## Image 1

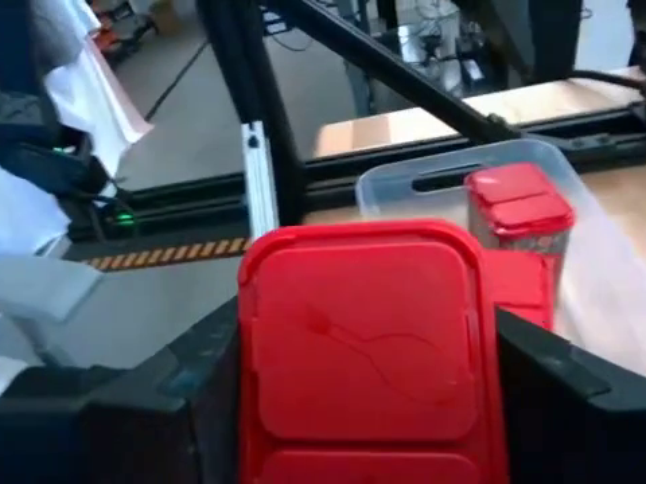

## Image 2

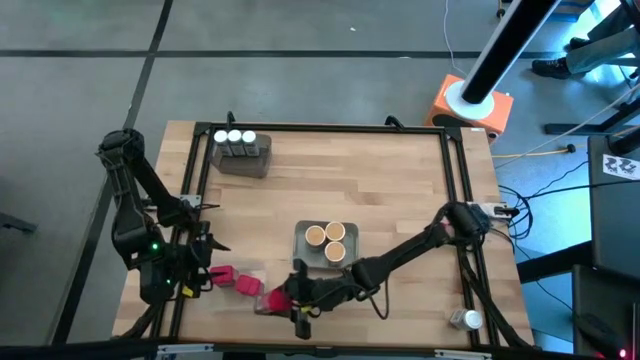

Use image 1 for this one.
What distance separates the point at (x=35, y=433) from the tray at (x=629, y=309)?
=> 34.9 cm
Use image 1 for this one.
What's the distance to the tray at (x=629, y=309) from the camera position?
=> 29.7 cm
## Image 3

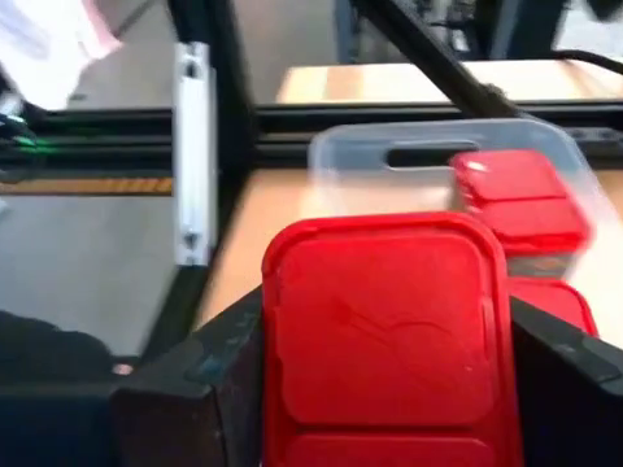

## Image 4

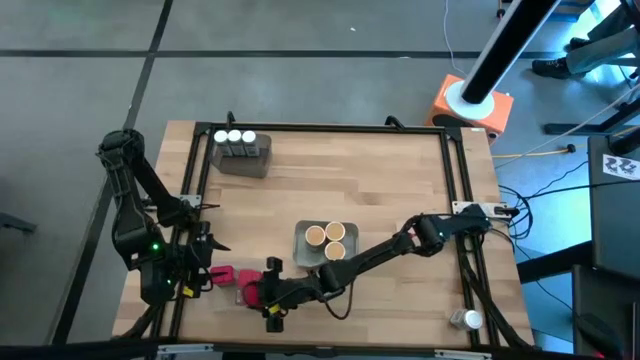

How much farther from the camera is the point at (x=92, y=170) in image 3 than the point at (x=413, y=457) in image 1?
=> 31.1 cm
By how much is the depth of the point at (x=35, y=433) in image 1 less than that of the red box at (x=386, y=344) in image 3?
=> 4.4 cm
